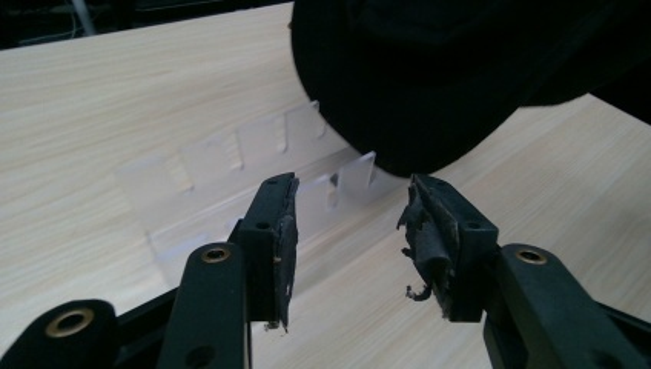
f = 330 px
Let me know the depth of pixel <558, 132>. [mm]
About 384 mm.
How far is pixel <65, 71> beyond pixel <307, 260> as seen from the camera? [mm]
About 112 mm.
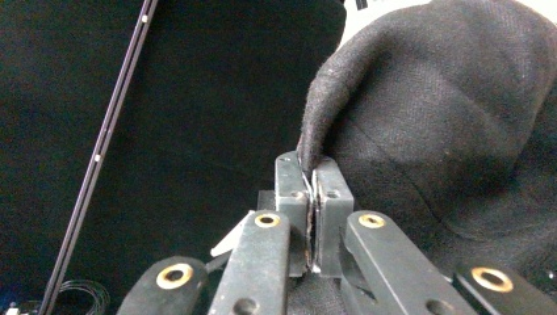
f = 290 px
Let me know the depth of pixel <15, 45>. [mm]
About 890 mm.
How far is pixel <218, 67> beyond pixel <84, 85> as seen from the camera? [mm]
About 182 mm.
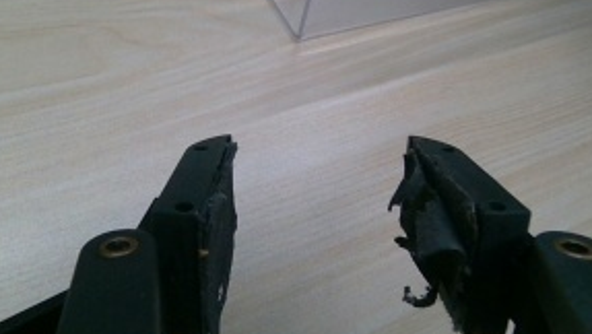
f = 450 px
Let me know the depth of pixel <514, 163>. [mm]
About 187 mm.
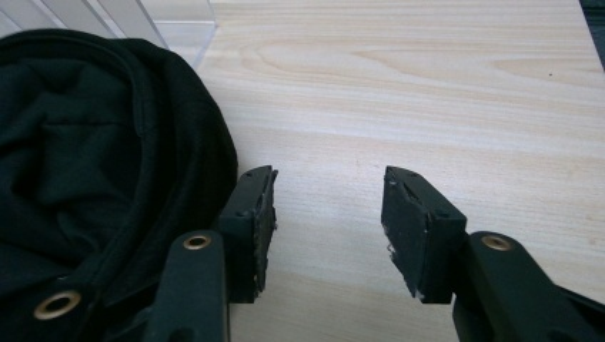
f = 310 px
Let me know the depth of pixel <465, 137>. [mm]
About 168 mm.
